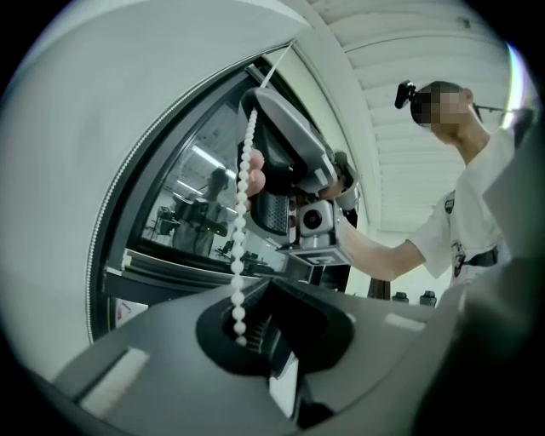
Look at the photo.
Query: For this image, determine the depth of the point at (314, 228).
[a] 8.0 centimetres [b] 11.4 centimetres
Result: b
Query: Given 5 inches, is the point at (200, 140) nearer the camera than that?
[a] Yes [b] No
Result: b
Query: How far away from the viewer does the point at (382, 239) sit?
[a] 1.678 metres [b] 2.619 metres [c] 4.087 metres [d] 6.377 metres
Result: b
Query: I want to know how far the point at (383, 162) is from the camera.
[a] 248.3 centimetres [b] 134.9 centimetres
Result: b
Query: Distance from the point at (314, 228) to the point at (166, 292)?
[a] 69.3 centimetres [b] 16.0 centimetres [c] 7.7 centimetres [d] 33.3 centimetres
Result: d
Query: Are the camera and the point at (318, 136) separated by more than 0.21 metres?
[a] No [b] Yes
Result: a
